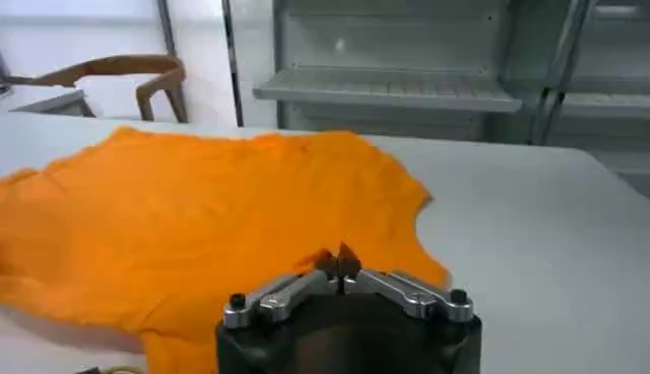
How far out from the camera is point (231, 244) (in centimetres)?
34.6

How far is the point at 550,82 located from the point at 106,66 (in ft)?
6.173

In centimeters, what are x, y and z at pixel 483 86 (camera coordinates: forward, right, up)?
(121.5, 56.3, 38.6)

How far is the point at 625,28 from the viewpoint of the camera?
1165mm

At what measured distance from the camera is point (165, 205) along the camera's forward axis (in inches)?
16.13

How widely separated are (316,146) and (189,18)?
1.559m

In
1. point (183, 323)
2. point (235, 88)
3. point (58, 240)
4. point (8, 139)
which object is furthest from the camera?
point (235, 88)

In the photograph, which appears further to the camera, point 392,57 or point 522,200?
point 392,57

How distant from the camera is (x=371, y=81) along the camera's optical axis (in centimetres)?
127.9

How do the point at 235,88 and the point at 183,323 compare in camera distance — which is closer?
the point at 183,323

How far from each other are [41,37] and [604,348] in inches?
106.60

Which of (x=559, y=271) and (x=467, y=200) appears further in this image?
(x=467, y=200)

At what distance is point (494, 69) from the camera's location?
133.4 cm

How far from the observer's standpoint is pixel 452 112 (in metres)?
1.420

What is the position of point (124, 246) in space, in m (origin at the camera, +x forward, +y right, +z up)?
(0.343, -0.210, -0.054)

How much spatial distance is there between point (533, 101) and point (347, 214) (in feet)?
2.974

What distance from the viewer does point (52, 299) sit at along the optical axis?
0.280 metres

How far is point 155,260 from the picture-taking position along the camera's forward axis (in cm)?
32.4

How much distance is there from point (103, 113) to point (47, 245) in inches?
83.99

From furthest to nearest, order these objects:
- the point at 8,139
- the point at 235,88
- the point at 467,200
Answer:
the point at 235,88 → the point at 8,139 → the point at 467,200

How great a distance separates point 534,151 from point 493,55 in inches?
37.19

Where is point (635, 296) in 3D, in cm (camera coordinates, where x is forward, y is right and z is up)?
(28.8, 26.5, -8.9)

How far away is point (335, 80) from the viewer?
50.37 inches
